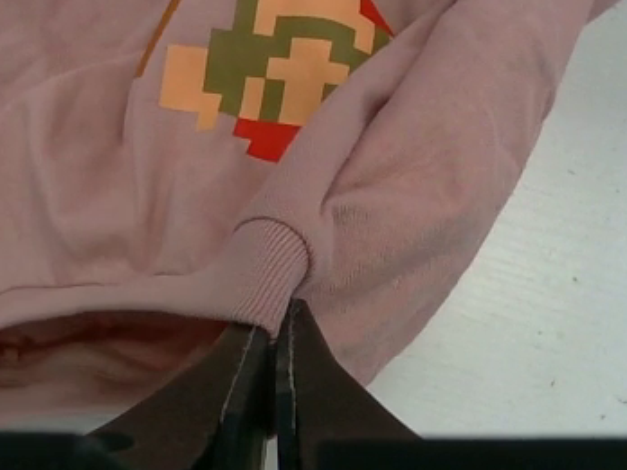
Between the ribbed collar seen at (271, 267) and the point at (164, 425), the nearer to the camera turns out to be the point at (164, 425).
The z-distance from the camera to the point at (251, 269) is 148 mm.
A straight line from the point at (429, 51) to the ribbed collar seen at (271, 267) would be 104 mm long.
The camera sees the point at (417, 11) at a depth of 271 mm.
